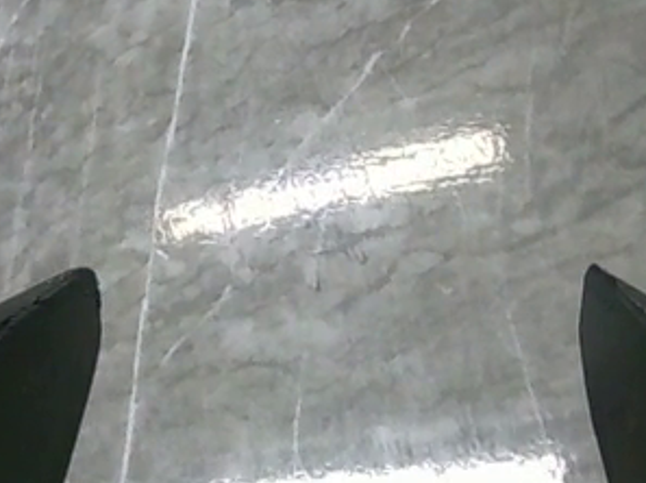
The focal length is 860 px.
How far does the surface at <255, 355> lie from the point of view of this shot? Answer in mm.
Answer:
330 millimeters.
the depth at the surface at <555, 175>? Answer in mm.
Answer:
276 millimeters.
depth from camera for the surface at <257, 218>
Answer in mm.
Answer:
328 millimeters.
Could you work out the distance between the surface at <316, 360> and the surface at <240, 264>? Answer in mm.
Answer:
47 millimeters.
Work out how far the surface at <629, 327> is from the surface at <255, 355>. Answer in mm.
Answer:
223 millimeters.
